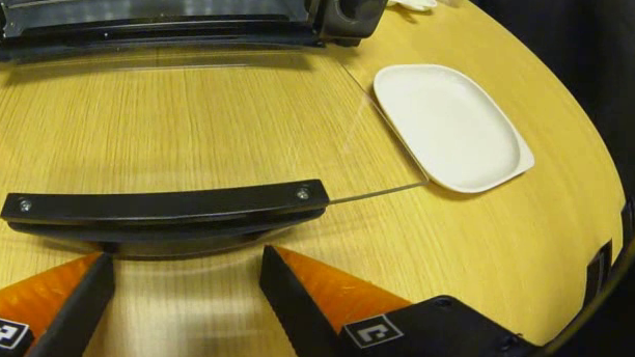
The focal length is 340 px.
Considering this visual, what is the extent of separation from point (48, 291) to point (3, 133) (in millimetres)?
138

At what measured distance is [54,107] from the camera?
16.1 centimetres

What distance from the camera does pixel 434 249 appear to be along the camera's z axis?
186mm

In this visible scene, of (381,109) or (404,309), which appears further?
(381,109)

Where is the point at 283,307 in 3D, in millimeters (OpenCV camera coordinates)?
(-9, 61, 129)

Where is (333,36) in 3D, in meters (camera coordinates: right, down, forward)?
(0.020, -0.125, 0.246)

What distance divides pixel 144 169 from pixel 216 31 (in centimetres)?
12.9

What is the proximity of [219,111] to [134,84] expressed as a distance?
6.6 centimetres

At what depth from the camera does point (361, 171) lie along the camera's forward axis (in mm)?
202

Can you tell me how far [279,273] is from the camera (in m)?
0.136

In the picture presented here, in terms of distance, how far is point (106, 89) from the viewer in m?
0.181

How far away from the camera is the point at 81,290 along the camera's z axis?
9.4 centimetres

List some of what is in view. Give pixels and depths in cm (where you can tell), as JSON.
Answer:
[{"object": "door handle", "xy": [165, 210], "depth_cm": 11.6}, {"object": "white plate", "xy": [453, 127], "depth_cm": 24.7}, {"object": "glass door", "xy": [155, 132]}]

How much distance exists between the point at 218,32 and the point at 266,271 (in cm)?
18.6

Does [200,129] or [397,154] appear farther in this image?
[397,154]

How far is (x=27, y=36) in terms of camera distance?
148mm

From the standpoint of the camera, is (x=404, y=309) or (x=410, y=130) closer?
(x=404, y=309)

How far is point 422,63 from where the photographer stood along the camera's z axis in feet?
0.963
